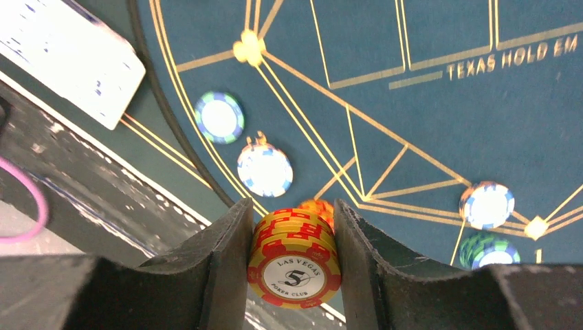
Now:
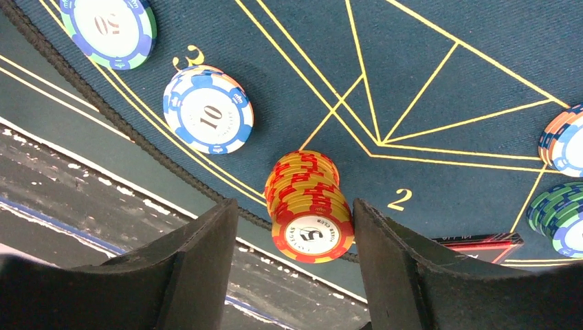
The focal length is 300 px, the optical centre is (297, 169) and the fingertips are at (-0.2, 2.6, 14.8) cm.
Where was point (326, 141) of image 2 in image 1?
[332, 195]
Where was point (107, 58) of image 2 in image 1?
[214, 136]
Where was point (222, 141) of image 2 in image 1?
[272, 189]
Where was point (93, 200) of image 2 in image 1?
[165, 223]
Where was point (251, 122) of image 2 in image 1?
[291, 179]
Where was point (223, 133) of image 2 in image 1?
[273, 184]
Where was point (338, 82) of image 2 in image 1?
[341, 161]
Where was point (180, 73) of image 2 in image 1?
[250, 146]
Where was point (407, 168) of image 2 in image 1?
[381, 216]
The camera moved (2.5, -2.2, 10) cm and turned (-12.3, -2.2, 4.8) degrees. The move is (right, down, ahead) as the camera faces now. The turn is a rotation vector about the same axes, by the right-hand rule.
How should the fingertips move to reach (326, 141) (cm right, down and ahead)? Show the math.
Same point in image 1: (332, 195)
Lens distortion: small
With the camera's turn undone = (332, 195) rotated by (12.3, 2.2, -4.8) degrees = (343, 127)
Disparity in x = 343 - 326 = 17 px
Pixels from centre = 343 - 297 = 46 px
Depth = (focal length × move right - pixels from centre × move ahead) / disparity = (300 × 2.5 - 46 × 10) / 17 = (750 - 460) / 17 = 290 / 17 = 17.1 cm
Right of the camera = (x - centre x) × depth / focal length = (326 - 297) × 17.1 / 300 = 1.7 cm
Down from the camera = (y - centre y) × depth / focal length = (141 - 169) × 17.1 / 300 = -1.6 cm
From the fingertips = (right, down, depth) - fingertips = (1.7, -1.6, 17.1) - (-0.2, 2.6, 14.8) = (1.9, -4.2, 2.3) cm
Between the fingers? no
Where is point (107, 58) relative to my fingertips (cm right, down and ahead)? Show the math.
Same point in image 1: (214, 136)
Lens distortion: small
With the camera's turn undone = (214, 136) rotated by (12.3, 2.2, -4.8) degrees = (218, 76)
Disparity in x = 218 - 107 = 111 px
Pixels from centre = 218 - 297 = -79 px
Depth = (focal length × move right - pixels from centre × move ahead) / disparity = (300 × 2.5 - (-79) × 10) / 111 = (750 - (-790)) / 111 = 1540 / 111 = 13.9 cm
Right of the camera = (x - centre x) × depth / focal length = (107 - 297) × 13.9 / 300 = -8.8 cm
Down from the camera = (y - centre y) × depth / focal length = (58 - 169) × 13.9 / 300 = -5.1 cm
From the fingertips = (right, down, depth) - fingertips = (-8.8, -5.1, 13.9) - (-0.2, 2.6, 14.8) = (-8.6, -7.7, -0.9) cm
Between the fingers? no
